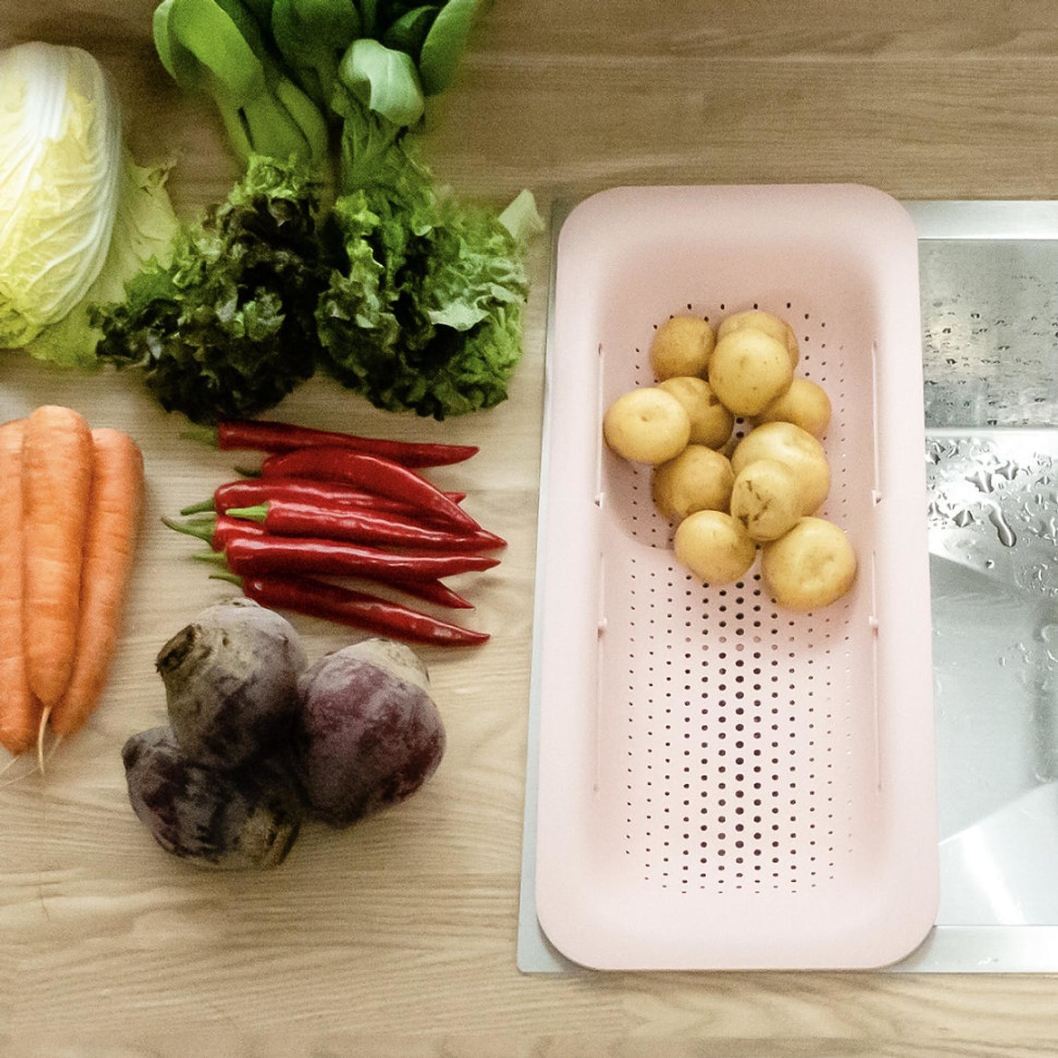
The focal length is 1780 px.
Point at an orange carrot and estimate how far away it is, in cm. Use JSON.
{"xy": [104, 571], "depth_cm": 98.2}
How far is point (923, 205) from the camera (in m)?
1.03
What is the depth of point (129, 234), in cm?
102.8
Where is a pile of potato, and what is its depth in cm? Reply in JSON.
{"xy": [745, 467], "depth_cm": 101.1}
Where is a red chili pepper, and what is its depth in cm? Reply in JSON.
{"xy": [330, 438], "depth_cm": 100.1}
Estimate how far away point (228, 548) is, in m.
0.98
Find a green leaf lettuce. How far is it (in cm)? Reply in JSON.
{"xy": [424, 296], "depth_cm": 96.3}
